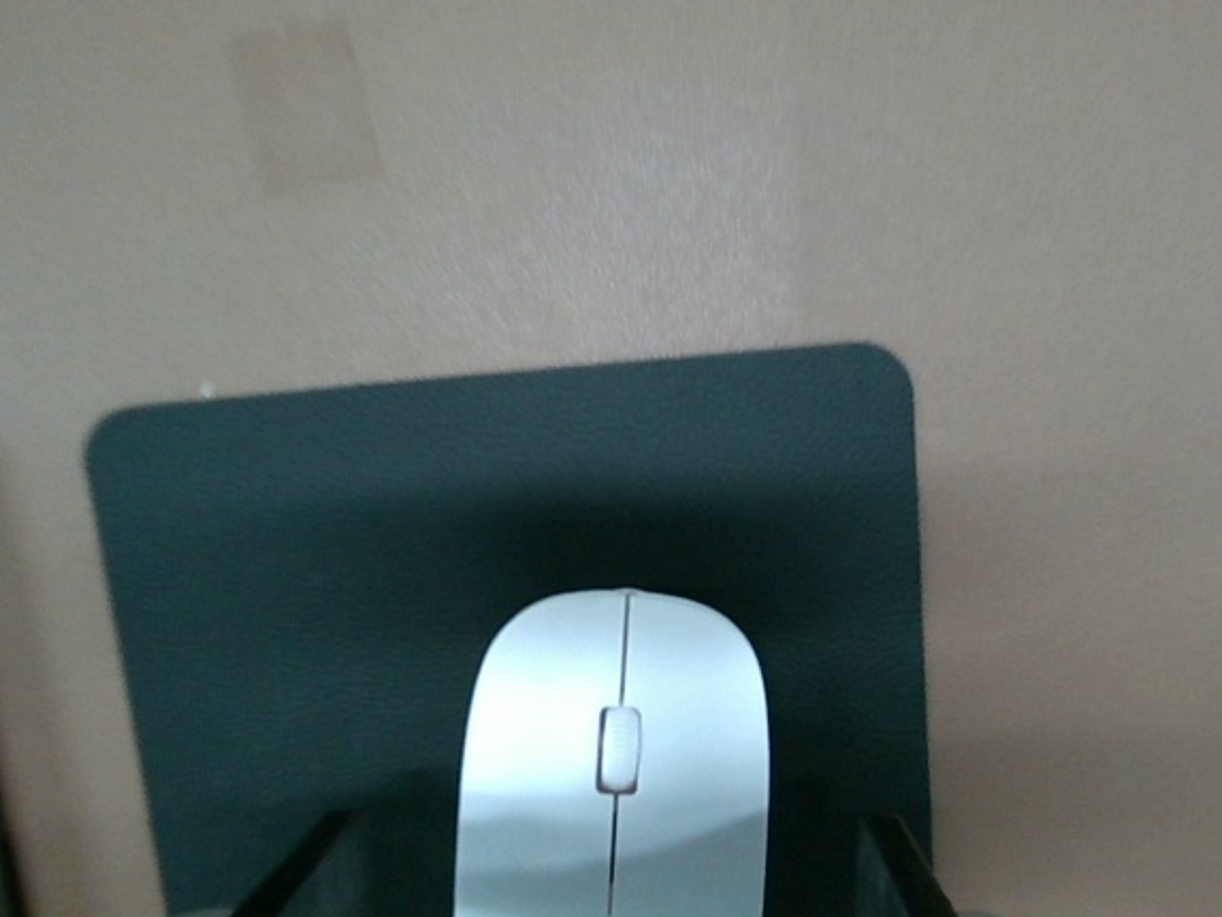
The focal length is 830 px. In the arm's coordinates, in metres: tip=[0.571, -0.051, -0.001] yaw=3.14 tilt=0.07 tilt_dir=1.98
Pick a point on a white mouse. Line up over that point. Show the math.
White mouse: pixel (613, 834)
Spot straight below the gripper: (615, 833)
Error right in the picture: about 0.000 m
Error up in the picture: about 0.009 m
Picture right, in the arm's axes = (cos(yaw), sin(yaw)) = (cos(3.14), sin(3.14)) = (-1.000, 0.002)
Picture up, in the arm's axes = (-sin(yaw), cos(yaw)) = (-0.002, -1.000)
Move = error right * picture right + error up * picture up = 0.000 * (-1.000, 0.002) + 0.009 * (-0.002, -1.000) = (0.000, -0.009) m
Target = tip + move = (0.571, -0.051) + (0.000, -0.009) = (0.571, -0.060) m
Distance to move = sqrt(0.000^2 + (-0.009)^2) = 0.009 m
Lined up to begin with (within 0.02 m)? 0.009 < 0.02, so yes
